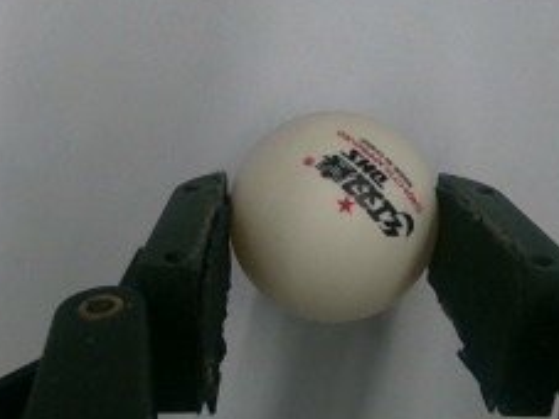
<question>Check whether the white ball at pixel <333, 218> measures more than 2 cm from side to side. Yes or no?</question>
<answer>yes</answer>
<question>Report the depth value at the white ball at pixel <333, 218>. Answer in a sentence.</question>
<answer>From where the picture was taken, the white ball at pixel <333, 218> is about 0.079 m away.</answer>
